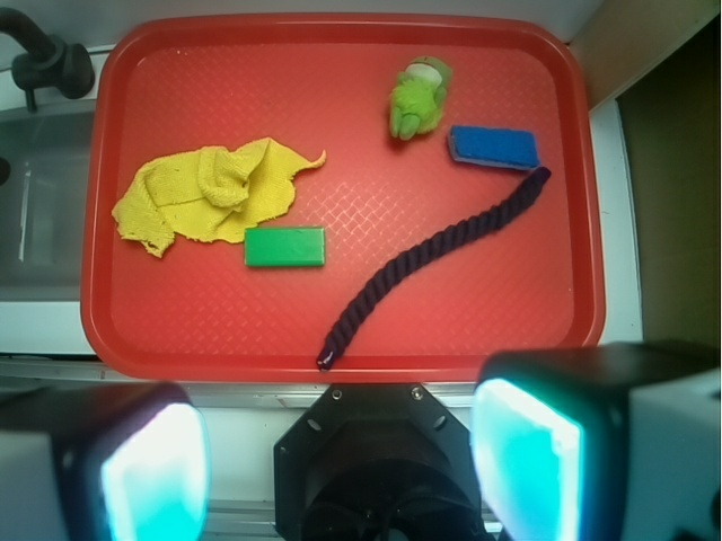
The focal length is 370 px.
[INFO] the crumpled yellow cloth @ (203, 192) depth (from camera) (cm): 27.0
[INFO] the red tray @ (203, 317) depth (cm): 29.1
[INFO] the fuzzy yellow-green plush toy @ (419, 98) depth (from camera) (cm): 26.4
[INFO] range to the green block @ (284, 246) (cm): 28.2
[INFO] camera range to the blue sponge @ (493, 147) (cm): 28.5
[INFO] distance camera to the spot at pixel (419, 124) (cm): 27.0
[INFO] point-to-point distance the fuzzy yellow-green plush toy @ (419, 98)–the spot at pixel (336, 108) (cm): 7.2
